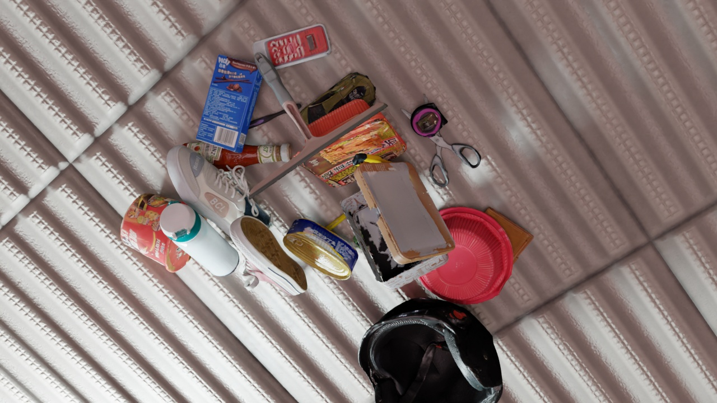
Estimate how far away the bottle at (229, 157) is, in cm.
95.1
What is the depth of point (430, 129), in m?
0.929
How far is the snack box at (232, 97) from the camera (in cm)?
90.9
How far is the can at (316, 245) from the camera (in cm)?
98.8
